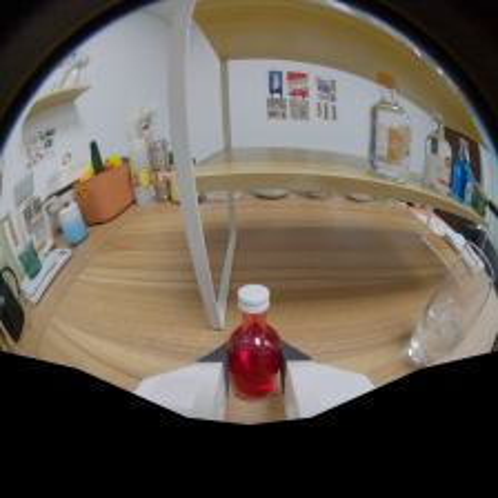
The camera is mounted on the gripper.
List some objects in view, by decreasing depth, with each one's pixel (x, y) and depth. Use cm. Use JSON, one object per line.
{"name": "orange storage basket", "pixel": [103, 196], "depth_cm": 41.4}
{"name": "small wall shelf", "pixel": [247, 167], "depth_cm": 11.9}

